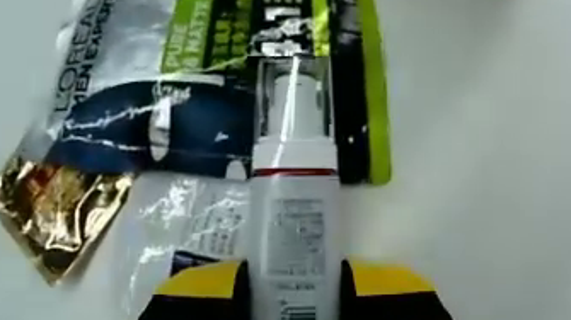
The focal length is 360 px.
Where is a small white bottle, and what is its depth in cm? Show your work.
Location: (294, 249)
Endpoints: (251, 236), (335, 234)
Size in pixels = √((335 - 251)² + (236 - 234)²) = 84 px
True size ≈ 2.5 cm
Distance from the camera = focal length · true size / size in pixels = 360 · 2.5 / 84 = 10.7 cm
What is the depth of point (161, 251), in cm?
12.5
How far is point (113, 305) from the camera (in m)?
0.116
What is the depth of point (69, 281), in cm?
11.8
